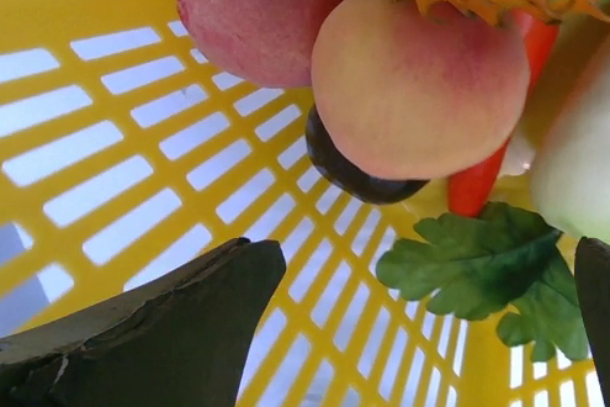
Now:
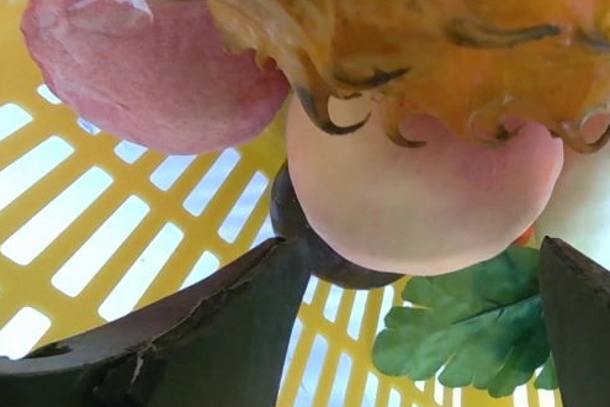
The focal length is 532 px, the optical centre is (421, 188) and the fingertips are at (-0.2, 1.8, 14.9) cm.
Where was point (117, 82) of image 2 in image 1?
[239, 17]
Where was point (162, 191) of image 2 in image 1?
[241, 116]
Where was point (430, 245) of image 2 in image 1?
[429, 142]
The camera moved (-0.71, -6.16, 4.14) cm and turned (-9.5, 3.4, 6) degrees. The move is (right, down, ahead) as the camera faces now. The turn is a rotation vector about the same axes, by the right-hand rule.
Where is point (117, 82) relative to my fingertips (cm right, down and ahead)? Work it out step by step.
In image 1: (239, 17)
Lens distortion: small
Without the rotation = (239, 17) rotated by (9.5, -3.4, -6) degrees = (165, -68)
Disparity in y = -68 − 82 = -150 px
Pixels from centre = -68 − 188 = -256 px
Depth = (focal length × move down − pixels from centre × move ahead) ÷ disparity = (532 × (-6.16) − (-256) × 4.14) ÷ (-150) = (-3277.12 − (-1059.84)) ÷ (-150) = -2217.28 ÷ (-150) = 14.8 cm
Right of the camera ≈ -8.6 cm
Down from the camera ≈ -3.0 cm
From the fingertips = (right, down, depth) − fingertips = (-8.6, -3.0, 14.8) − (-0.2, 1.8, 14.9) = (-8.4, -4.8, -0.1) cm
Between the fingers? no
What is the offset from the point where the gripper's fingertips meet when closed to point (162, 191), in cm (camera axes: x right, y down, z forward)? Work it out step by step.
In image 1: (241, 116)
Lens distortion: small
Without the rotation = (241, 116) rotated by (9.5, -3.4, -6) degrees = (186, 43)
Disparity in y = 43 − 191 = -148 px
Pixels from centre = 43 − 188 = -145 px
Depth = (focal length × move down − pixels from centre × move ahead) ÷ disparity = (532 × (-6.16) − (-145) × 4.14) ÷ (-148) = (-3277.12 − (-600.3)) ÷ (-148) = -2676.82 ÷ (-148) = 18.1 cm
Right of the camera = (x − centre x) × depth ÷ focal length = (162 − 421) × 18.1 ÷ 532 = -8.8 cm
Down from the camera = (y − centre y) × depth ÷ focal length = (191 − 188) × 18.1 ÷ 532 = 0.1 cm
From the fingertips = (right, down, depth) − fingertips = (-8.8, 0.1, 18.1) − (-0.2, 1.8, 14.9) = (-8.6, -1.7, 3.2) cm
Between the fingers? no
